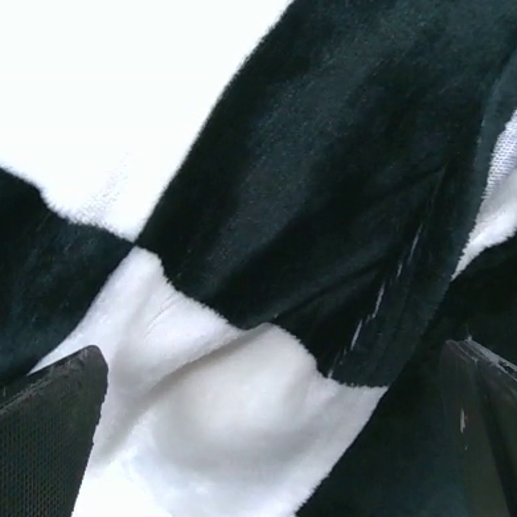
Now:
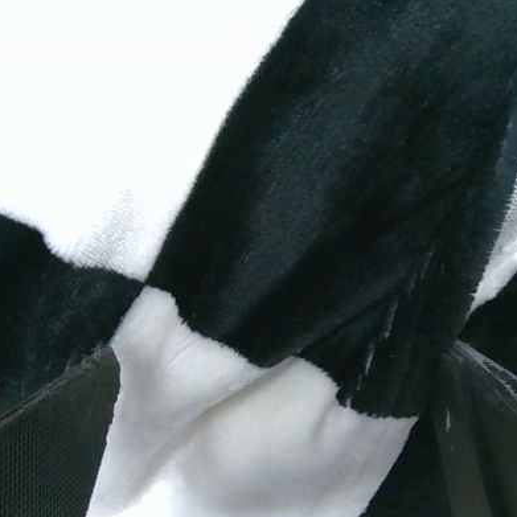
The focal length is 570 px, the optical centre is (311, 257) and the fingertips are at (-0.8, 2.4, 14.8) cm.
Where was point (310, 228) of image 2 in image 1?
[293, 201]
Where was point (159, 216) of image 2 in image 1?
[154, 180]
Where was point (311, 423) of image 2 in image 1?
[285, 387]
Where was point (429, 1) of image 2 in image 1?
[415, 1]
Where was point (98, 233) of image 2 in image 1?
[95, 192]
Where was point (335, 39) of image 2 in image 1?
[329, 27]
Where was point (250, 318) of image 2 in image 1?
[232, 281]
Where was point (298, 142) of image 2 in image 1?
[288, 119]
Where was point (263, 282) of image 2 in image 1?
[246, 249]
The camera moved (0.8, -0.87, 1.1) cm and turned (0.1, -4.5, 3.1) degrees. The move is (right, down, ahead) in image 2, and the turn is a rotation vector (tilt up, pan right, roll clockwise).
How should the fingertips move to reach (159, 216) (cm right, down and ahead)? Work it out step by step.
Same point in image 1: (154, 180)
Lens distortion: small
With the camera's turn undone = (154, 180) rotated by (-0.1, 4.5, -3.1) degrees = (197, 190)
Disparity in x = 197 - 159 = 38 px
Pixels from centre = 197 - 311 = -114 px
Depth = (focal length * move right - pixels from centre * move ahead) / disparity = (570 * 0.8 - (-114) * 1.1) / 38 = (456 - (-125.4)) / 38 = 581.4 / 38 = 15.3 cm
Right of the camera = (x - centre x) * depth / focal length = (159 - 311) * 15.3 / 570 = -4.1 cm
Down from the camera = (y - centre y) * depth / focal length = (216 - 257) * 15.3 / 570 = -1.1 cm
Offset = (right, down, depth) - fingertips = (-4.1, -1.1, 15.3) - (-0.8, 2.4, 14.8) = (-3.3, -3.5, 0.5) cm
Would the fingertips close on that exact spot? no
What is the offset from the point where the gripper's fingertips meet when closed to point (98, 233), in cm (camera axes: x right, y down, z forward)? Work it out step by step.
Same point in image 1: (95, 192)
Lens distortion: small
With the camera's turn undone = (95, 192) rotated by (-0.1, 4.5, -3.1) degrees = (142, 205)
Disparity in x = 142 - 98 = 44 px
Pixels from centre = 142 - 311 = -169 px
Depth = (focal length * move right - pixels from centre * move ahead) / disparity = (570 * 0.8 - (-169) * 1.1) / 44 = (456 - (-185.9)) / 44 = 641.9 / 44 = 14.6 cm
Right of the camera = (x - centre x) * depth / focal length = (98 - 311) * 14.6 / 570 = -5.5 cm
Down from the camera = (y - centre y) * depth / focal length = (233 - 257) * 14.6 / 570 = -0.6 cm
Offset = (right, down, depth) - fingertips = (-5.5, -0.6, 14.6) - (-0.8, 2.4, 14.8) = (-4.7, -3.0, -0.2) cm
Would the fingertips close on that exact spot? no
